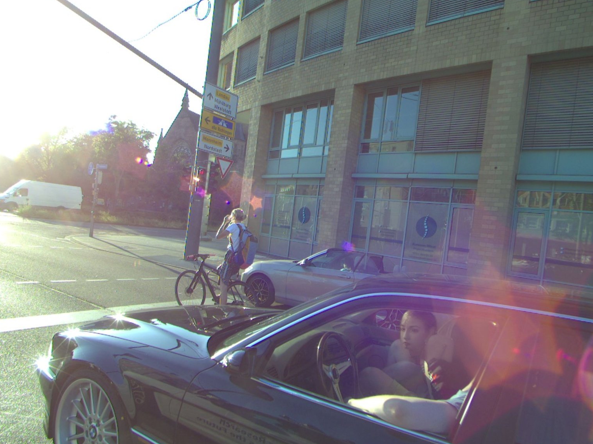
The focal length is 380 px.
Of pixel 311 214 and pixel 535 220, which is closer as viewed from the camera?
pixel 535 220

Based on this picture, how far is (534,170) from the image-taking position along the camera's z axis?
11.3 meters

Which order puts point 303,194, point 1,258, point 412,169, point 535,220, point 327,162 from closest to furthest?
point 1,258, point 535,220, point 412,169, point 327,162, point 303,194

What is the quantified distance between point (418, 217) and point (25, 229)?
17.8 meters

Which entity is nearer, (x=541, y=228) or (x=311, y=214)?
(x=541, y=228)

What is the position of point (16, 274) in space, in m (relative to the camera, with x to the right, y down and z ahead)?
(-5.47, 0.99, 7.29)

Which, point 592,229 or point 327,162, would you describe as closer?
point 592,229

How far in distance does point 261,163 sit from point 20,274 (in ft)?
40.9

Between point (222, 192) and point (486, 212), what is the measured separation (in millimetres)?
53566

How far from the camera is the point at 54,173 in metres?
70.9

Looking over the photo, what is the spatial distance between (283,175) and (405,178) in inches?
237

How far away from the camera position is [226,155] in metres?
13.9

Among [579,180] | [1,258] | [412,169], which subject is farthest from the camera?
[412,169]

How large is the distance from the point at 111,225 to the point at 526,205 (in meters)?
27.4

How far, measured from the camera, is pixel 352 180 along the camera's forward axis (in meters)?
14.8

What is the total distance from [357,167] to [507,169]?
5.32 metres

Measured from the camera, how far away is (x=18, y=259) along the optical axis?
916 cm

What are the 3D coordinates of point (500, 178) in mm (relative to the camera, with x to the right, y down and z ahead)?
(5769, -1167, 11107)

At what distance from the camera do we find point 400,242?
13.6 m

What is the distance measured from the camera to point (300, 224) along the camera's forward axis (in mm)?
16786

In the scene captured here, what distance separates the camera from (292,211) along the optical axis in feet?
56.1

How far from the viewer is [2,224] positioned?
1820 centimetres

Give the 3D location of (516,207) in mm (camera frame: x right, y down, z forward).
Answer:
(6420, -415, 11452)
